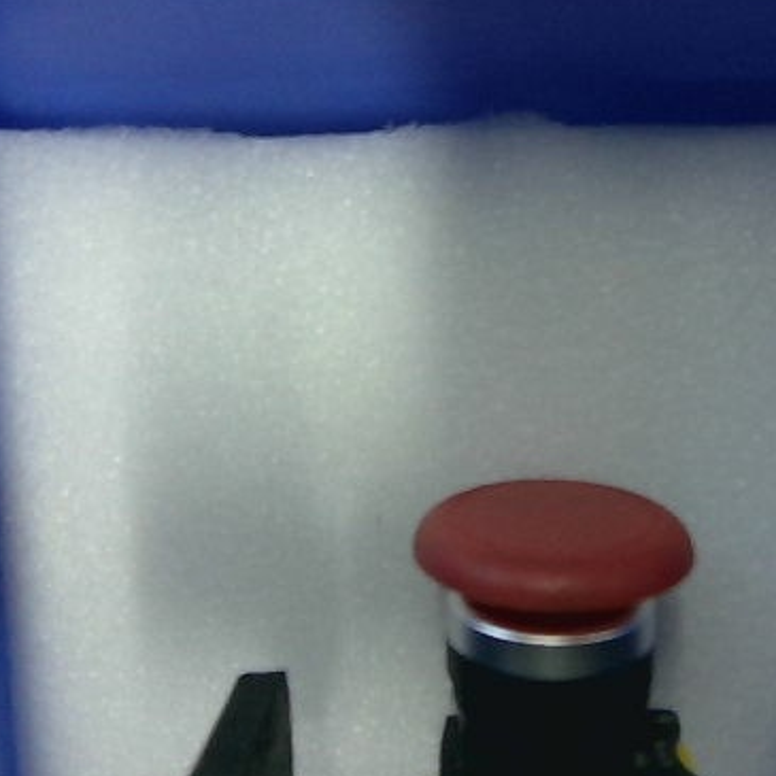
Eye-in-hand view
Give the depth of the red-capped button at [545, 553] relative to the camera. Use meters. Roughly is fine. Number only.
0.13
